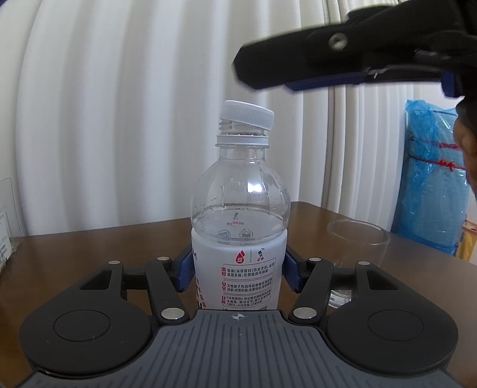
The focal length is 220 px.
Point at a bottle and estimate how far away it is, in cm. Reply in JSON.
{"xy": [237, 238], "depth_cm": 10.8}
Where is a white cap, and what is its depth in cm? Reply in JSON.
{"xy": [246, 114], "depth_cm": 10.1}
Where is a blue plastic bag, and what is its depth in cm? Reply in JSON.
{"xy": [429, 179], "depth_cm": 90.1}
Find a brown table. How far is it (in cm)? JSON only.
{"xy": [89, 248], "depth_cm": 30.2}
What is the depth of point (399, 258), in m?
0.30
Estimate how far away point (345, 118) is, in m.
0.64
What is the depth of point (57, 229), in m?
0.35
